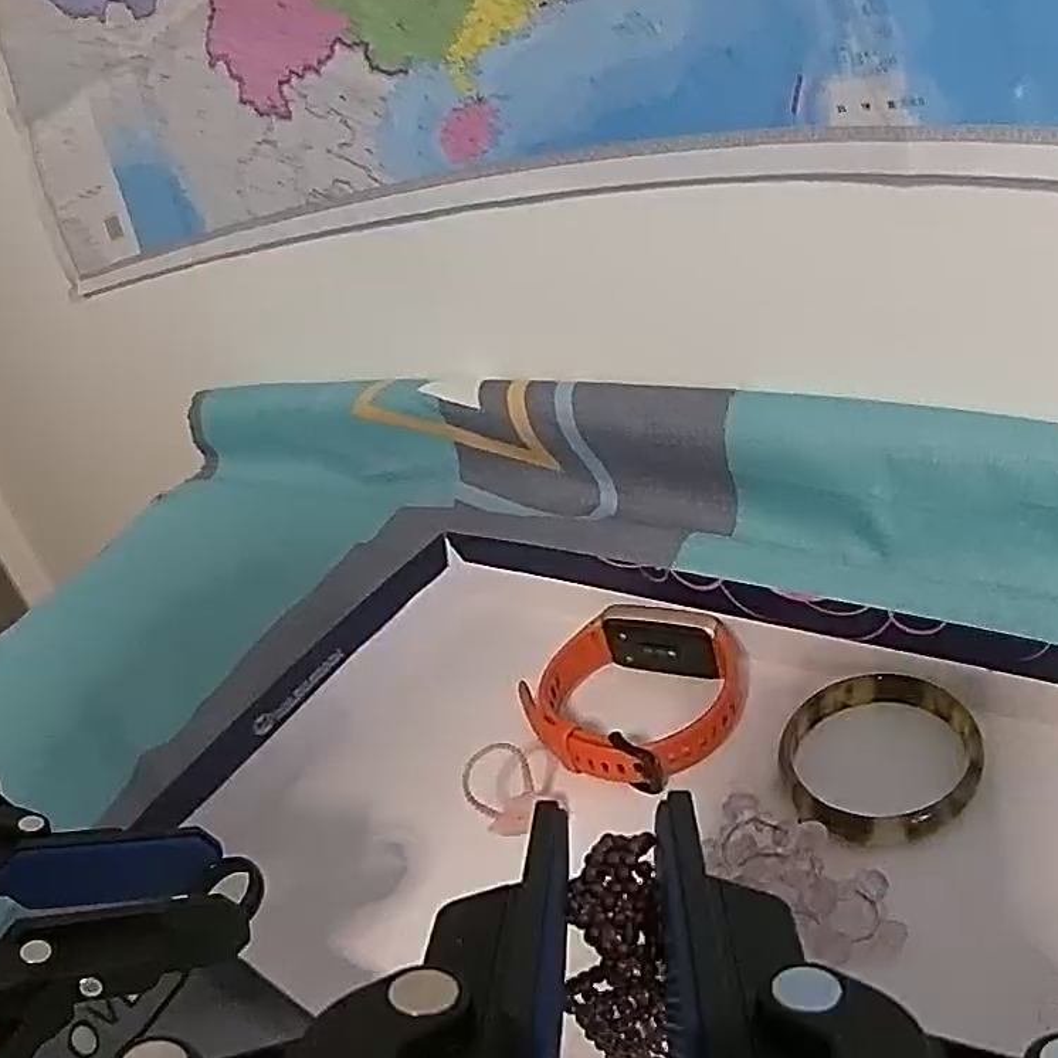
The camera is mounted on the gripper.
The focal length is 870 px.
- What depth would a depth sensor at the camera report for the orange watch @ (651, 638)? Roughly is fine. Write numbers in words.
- Thirty centimetres.
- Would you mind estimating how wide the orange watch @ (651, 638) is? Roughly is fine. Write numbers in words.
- Seven centimetres.
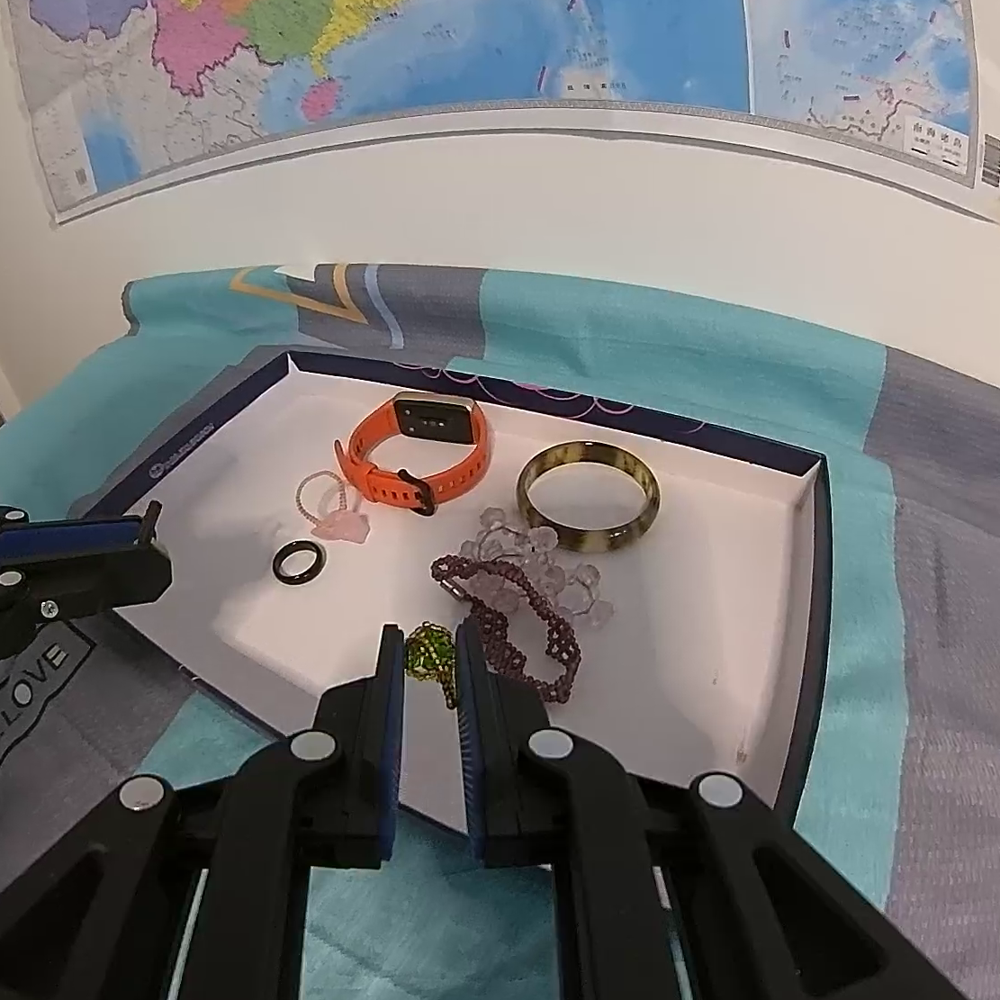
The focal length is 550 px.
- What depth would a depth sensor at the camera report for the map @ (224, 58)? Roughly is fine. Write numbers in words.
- Thirty-one centimetres.
